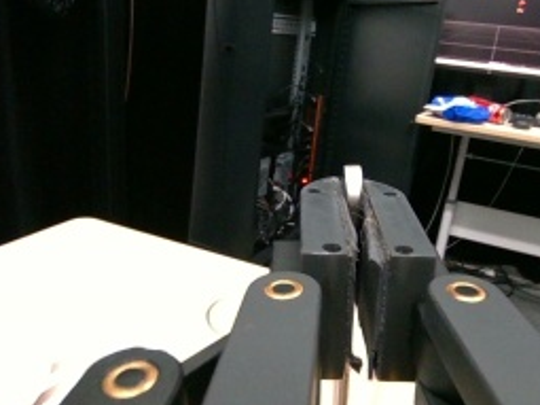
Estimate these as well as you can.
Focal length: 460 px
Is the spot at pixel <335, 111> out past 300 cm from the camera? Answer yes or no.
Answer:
no
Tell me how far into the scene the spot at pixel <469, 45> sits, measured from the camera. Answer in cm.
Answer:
approximately 160.4 cm
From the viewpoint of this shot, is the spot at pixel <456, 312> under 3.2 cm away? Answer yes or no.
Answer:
no
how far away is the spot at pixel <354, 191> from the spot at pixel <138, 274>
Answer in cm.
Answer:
approximately 51.3 cm
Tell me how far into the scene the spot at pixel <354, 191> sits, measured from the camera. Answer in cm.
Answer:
approximately 11.0 cm
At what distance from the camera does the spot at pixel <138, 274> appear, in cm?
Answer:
approximately 58.1 cm
